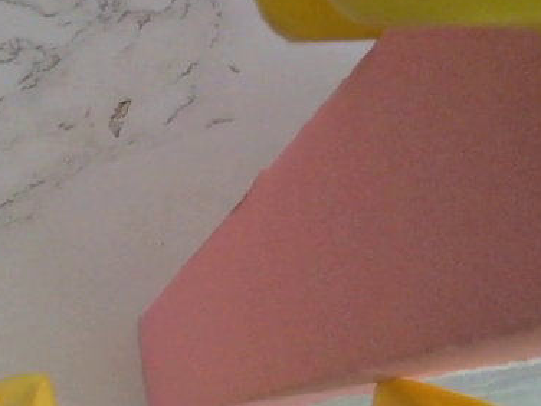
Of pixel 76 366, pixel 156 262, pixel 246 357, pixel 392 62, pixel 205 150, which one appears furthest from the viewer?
pixel 205 150

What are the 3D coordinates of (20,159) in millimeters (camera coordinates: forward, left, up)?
(151, 70, 12)

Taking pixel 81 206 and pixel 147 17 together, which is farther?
pixel 147 17

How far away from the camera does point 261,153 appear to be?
0.189 metres

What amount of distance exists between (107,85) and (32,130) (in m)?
0.029

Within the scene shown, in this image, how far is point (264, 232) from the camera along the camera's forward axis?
8.3cm

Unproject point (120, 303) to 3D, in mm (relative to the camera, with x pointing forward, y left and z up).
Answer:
(146, 40, -27)

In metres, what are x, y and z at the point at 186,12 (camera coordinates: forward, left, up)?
(0.202, 0.030, 0.068)

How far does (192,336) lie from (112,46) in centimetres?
11.1

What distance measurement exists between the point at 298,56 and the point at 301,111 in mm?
25

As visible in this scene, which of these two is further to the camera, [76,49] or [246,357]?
[76,49]

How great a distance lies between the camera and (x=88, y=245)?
149 mm

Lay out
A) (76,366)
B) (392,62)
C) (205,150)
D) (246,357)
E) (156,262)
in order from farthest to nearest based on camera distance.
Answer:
(205,150)
(156,262)
(76,366)
(246,357)
(392,62)

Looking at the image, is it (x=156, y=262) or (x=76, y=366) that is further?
(x=156, y=262)

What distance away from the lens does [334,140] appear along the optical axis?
6.8 centimetres

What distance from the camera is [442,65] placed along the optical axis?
52 mm

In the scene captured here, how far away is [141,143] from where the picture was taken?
171 millimetres

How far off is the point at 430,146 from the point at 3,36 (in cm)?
15.3

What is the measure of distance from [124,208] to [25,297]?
38 mm

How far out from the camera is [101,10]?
0.610 feet

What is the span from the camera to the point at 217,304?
0.325ft

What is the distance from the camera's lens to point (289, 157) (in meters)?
0.076

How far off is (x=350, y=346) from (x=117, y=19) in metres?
0.157
